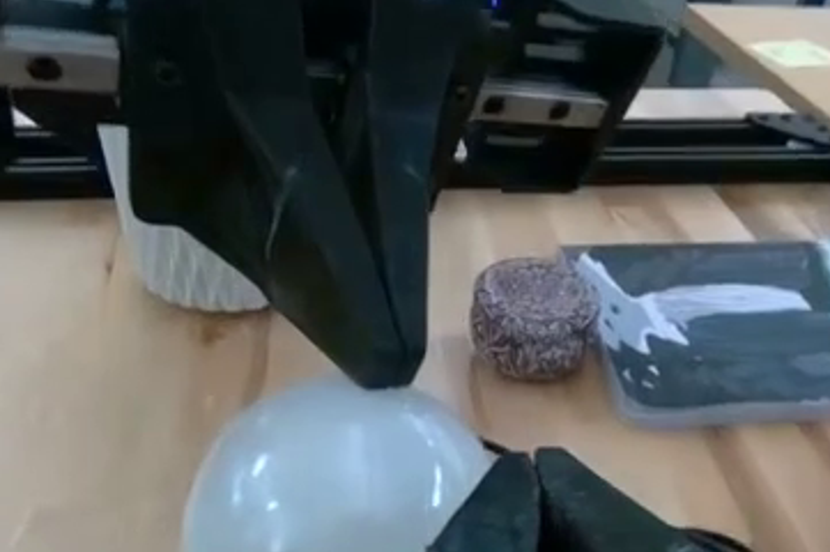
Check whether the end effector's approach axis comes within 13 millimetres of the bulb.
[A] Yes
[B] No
B
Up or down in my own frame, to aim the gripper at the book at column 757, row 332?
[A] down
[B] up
A
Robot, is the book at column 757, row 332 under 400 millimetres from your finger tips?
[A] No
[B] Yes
B
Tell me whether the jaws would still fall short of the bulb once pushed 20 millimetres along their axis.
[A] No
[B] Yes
A
